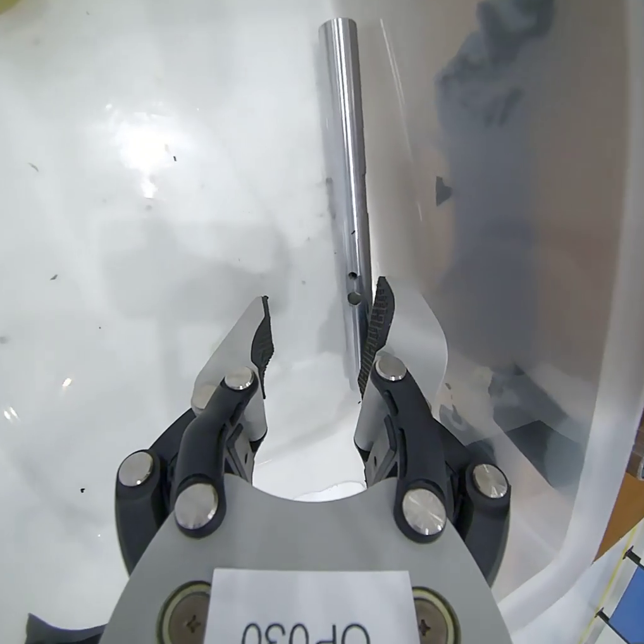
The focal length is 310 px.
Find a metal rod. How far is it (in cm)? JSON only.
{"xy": [342, 118], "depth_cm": 12.1}
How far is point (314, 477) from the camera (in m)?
0.171
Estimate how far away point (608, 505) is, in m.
0.079
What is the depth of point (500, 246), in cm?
8.6
